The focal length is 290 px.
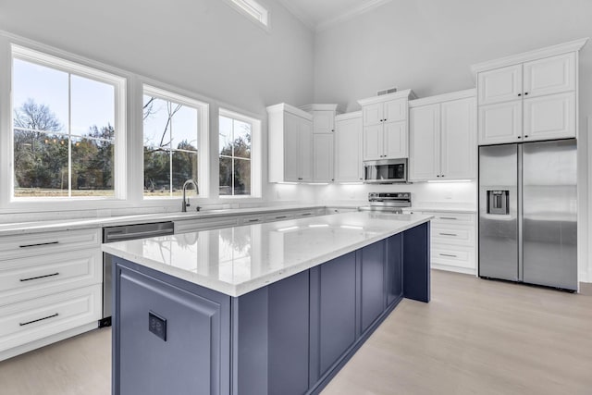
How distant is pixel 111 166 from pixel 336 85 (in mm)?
4436

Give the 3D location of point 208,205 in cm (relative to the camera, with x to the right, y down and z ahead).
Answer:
(-119, 11, 390)

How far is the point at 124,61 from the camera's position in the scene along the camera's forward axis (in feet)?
9.91

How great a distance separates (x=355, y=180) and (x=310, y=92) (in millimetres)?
2245

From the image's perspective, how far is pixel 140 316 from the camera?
118cm

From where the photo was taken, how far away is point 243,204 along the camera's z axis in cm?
446

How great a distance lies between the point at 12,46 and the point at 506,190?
521 cm

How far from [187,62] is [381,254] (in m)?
3.27

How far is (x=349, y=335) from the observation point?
185 cm

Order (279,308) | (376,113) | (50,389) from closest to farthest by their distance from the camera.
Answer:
(279,308) < (50,389) < (376,113)

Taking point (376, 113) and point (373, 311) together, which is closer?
point (373, 311)

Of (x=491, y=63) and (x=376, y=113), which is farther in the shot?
(x=376, y=113)

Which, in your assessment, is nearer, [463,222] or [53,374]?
[53,374]

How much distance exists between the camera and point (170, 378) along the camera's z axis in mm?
1060

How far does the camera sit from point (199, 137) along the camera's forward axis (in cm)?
392

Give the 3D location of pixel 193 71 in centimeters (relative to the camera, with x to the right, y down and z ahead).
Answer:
(-132, -163, 371)

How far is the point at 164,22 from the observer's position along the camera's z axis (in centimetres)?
337

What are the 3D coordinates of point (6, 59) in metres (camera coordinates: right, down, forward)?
(-2.32, -1.10, 2.30)

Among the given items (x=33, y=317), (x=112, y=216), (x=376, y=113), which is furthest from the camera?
(x=376, y=113)

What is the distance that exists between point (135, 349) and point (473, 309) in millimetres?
2905

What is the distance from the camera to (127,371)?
1254 mm

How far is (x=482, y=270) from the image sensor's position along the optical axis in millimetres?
3756

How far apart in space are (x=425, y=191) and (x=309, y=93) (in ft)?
10.0
